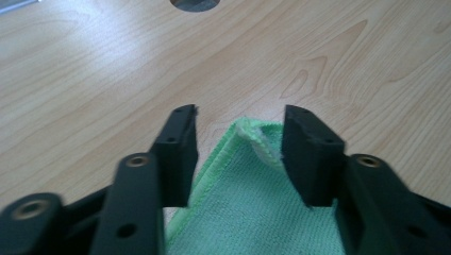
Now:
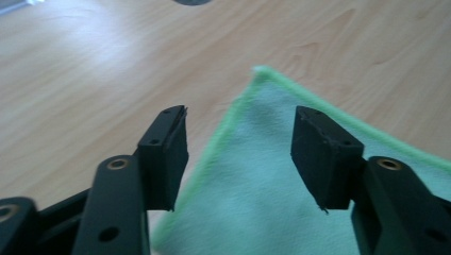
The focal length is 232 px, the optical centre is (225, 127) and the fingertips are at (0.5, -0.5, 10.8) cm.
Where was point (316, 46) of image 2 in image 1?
[325, 60]
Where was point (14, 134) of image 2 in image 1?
out of view
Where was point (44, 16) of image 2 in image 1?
[50, 13]
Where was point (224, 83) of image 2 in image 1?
[224, 98]
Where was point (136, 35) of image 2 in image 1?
[135, 42]
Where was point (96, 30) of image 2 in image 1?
[97, 33]
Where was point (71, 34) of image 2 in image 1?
[76, 33]
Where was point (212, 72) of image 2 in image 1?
[211, 86]
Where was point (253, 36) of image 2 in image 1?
[257, 47]
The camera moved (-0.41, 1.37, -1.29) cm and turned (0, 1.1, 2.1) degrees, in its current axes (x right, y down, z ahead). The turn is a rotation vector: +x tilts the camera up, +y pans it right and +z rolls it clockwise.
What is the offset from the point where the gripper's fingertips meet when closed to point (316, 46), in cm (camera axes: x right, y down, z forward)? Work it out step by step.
Same point in image 1: (325, 60)
Lens distortion: small
Corrected for the turn = (325, 60) rotated by (0, -1.1, -2.1) degrees = (317, 57)
Disparity in y = 57 - 46 = 11 px
Pixels from centre = 57 - 127 = -70 px
Depth = (focal length × move down - pixels from centre × move ahead) / disparity = (232 × 1.37 - (-70) × (-1.29)) / 11 = (317.84 - 90.3) / 11 = 227.54 / 11 = 20.7 cm
Right of the camera = (x - centre x) × depth / focal length = (316 - 225) × 20.7 / 232 = 8.1 cm
Down from the camera = (y - centre y) × depth / focal length = (46 - 127) × 20.7 / 232 = -7.2 cm
From the fingertips = (right, down, depth) - fingertips = (8.1, -7.2, 20.7) - (0.5, -0.5, 10.8) = (7.6, -6.7, 9.9) cm
If I closed now, would that point be between the fingertips? no
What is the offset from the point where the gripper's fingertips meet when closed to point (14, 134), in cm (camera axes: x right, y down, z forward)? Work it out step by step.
Same point in image 1: out of view, so can't triangulate
Depth ≈ 15.0 cm
Right of the camera ≈ -13.8 cm
Down from the camera ≈ 0.4 cm
From the fingertips = (right, down, depth) - fingertips = (-13.8, 0.4, 15.0) - (0.5, -0.5, 10.8) = (-14.3, 0.9, 4.2) cm
If I closed now, would that point be between the fingertips? no
